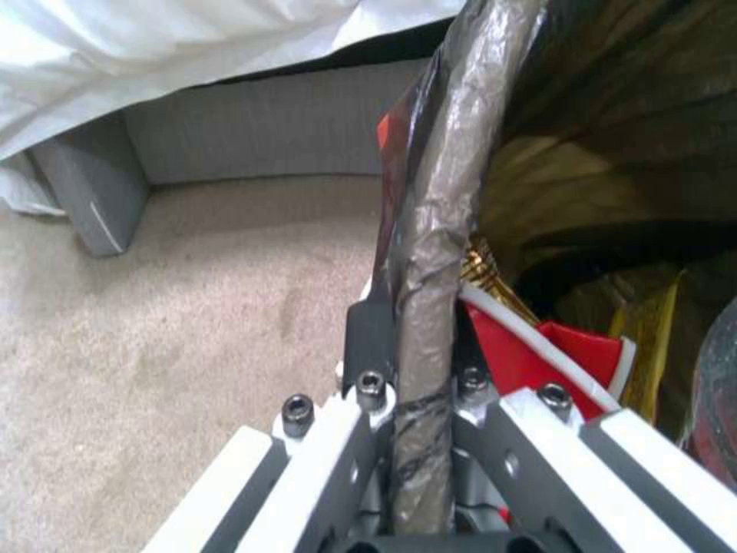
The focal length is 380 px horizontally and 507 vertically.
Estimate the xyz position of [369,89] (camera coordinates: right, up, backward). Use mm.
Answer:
(3, 240, -638)

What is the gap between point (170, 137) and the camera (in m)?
0.69

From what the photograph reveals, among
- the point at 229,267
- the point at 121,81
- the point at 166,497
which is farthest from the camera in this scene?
the point at 229,267

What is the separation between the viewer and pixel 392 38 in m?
0.54

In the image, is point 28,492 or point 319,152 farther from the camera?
point 319,152

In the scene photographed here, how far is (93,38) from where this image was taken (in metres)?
0.44

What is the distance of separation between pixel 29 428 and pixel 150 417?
152mm

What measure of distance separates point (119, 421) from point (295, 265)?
28.5 centimetres

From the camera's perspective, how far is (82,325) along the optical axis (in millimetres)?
551

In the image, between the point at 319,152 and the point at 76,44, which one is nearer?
the point at 76,44

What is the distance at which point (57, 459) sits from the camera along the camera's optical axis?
17.35 inches

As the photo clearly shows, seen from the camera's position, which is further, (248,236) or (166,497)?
(248,236)

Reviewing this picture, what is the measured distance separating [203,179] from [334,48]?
0.40 metres

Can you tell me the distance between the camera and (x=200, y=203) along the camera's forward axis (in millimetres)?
703

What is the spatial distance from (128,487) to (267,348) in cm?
19.6

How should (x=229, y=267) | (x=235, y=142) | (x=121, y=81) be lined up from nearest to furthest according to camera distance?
(x=121, y=81)
(x=229, y=267)
(x=235, y=142)

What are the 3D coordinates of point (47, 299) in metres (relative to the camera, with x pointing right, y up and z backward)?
(-0.505, -0.026, -0.580)

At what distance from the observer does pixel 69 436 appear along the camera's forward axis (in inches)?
17.95

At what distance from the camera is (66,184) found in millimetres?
561

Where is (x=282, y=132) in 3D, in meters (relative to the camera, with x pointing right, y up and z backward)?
(-0.158, 0.202, -0.695)

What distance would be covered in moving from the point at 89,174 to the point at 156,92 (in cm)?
17.4

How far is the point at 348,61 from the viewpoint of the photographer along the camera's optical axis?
0.57m

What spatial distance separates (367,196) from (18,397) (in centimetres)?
56.0
